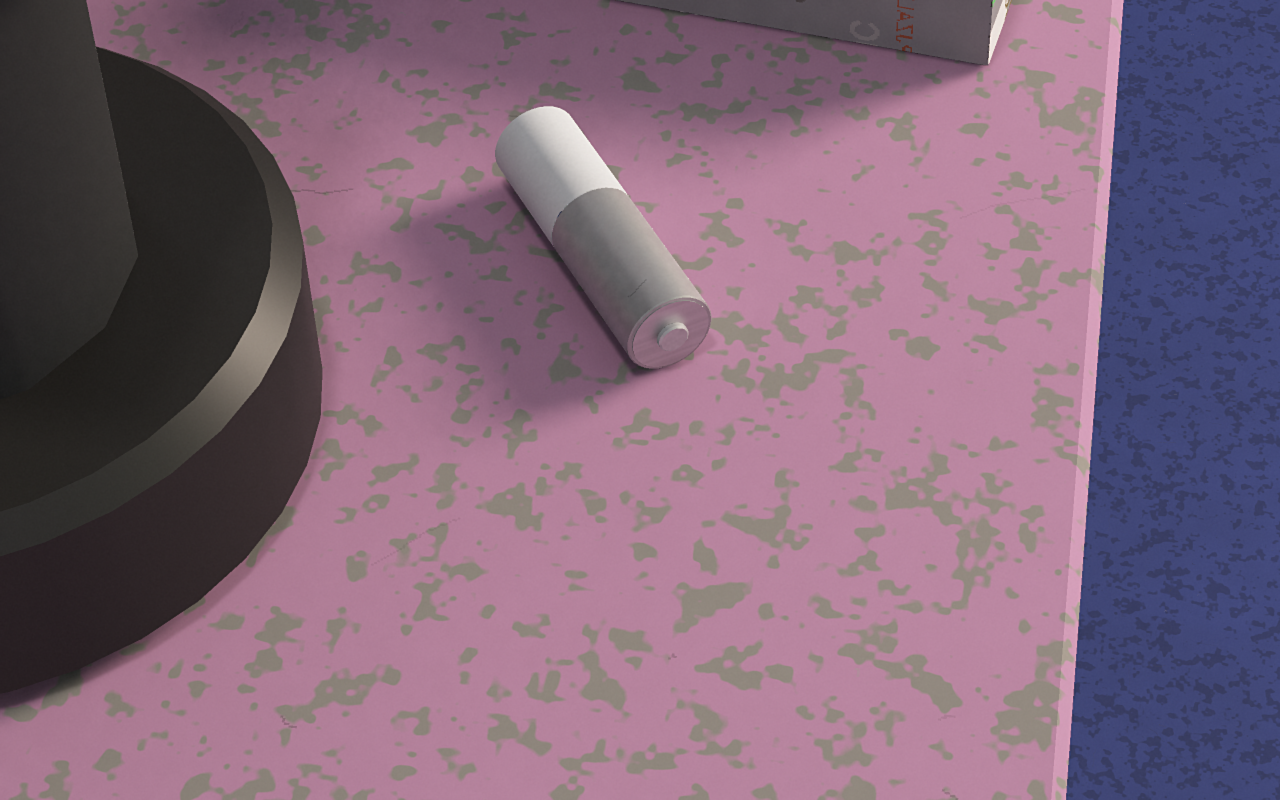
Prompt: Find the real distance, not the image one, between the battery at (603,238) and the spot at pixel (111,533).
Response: Around 3.8 inches

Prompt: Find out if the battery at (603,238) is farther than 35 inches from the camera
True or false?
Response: False

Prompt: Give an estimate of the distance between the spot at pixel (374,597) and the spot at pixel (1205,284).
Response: Around 51.7 inches

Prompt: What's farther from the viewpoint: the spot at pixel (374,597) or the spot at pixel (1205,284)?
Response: The spot at pixel (1205,284)

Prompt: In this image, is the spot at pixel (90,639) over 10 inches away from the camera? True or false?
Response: True

